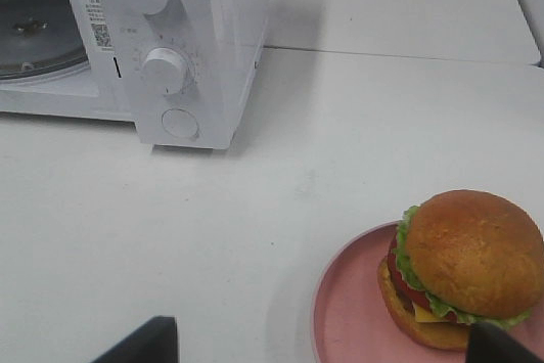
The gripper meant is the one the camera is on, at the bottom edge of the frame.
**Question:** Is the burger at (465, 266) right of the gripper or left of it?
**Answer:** Right

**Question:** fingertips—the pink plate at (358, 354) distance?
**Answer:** 26.8 cm

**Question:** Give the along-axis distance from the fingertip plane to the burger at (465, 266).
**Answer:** 20.1 cm

